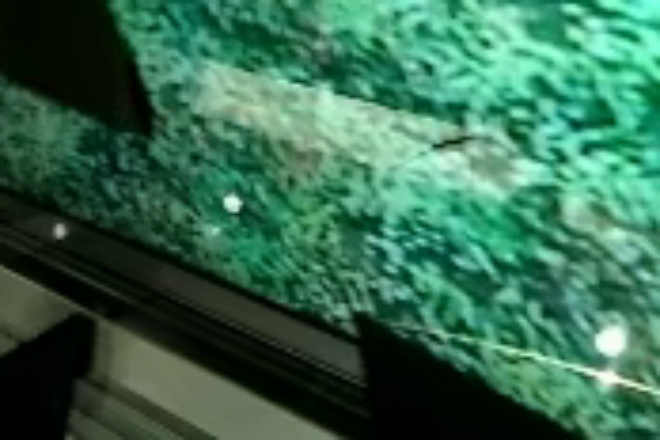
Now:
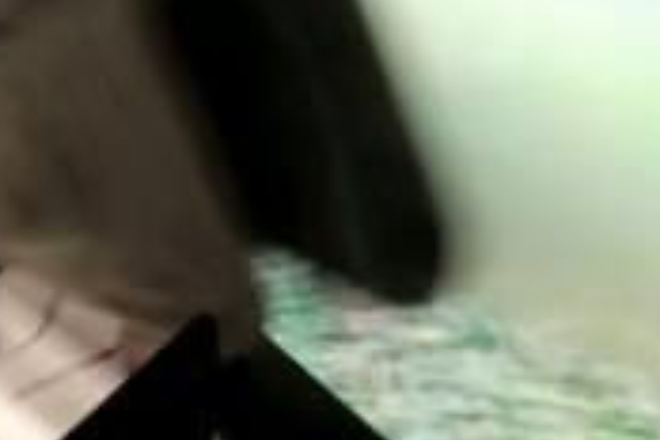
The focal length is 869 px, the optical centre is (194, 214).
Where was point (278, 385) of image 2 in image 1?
on the gripper
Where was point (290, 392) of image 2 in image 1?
on the gripper
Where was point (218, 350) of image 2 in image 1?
on the gripper
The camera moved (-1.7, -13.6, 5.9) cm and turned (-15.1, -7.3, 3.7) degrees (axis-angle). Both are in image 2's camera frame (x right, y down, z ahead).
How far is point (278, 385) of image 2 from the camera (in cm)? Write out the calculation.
Same point in image 1: it moves with the camera, so can't triangulate
Estimated depth: about 13.0 cm
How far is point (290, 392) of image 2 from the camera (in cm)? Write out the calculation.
Same point in image 1: it moves with the camera, so can't triangulate
Estimated depth: about 12.8 cm
